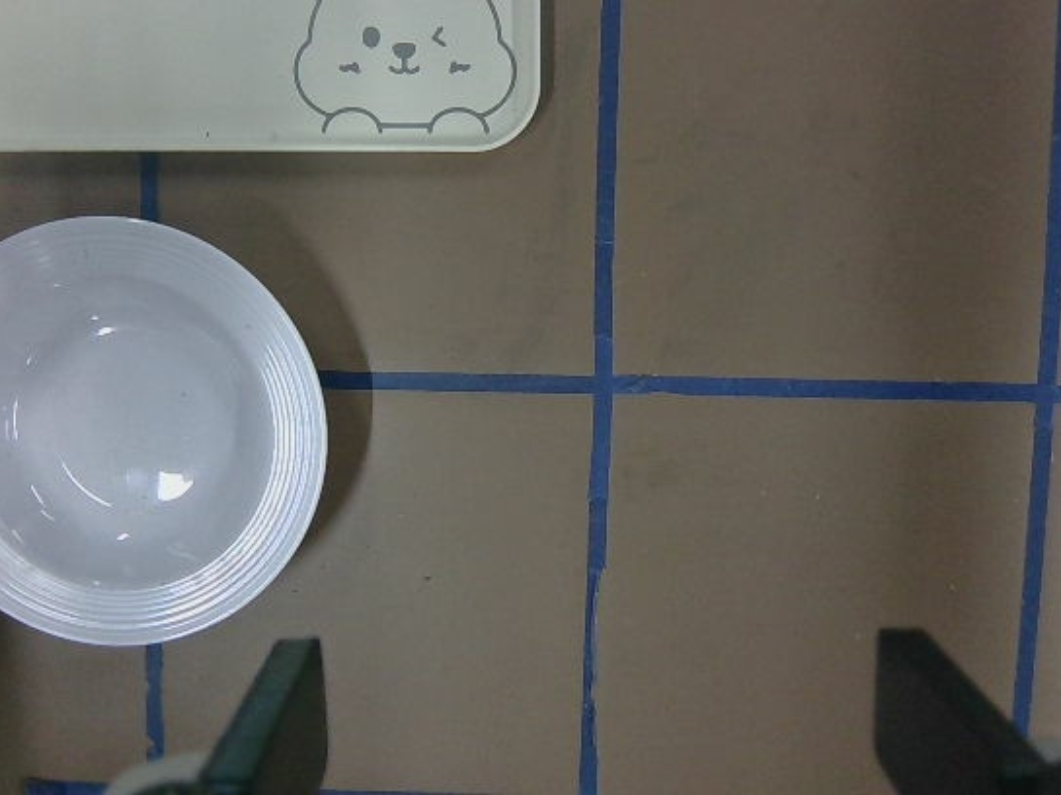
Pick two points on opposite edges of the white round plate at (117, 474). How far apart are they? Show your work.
True size ~ 22.3 cm
Edge pixels: (114, 219), (114, 643)
Apparent size = 643 - 219 = 424 px
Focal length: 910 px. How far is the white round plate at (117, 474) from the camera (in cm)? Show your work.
Distance = focal length * true size / apparent size = 910 * 22.3 / 424 = 47.9 cm
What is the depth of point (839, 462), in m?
0.494
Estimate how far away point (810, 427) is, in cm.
49.3
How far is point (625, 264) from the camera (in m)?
0.486
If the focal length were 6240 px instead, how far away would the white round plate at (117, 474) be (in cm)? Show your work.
Distance = focal length * true size / apparent size = 6240 * 22.3 / 424 = 328.2 cm
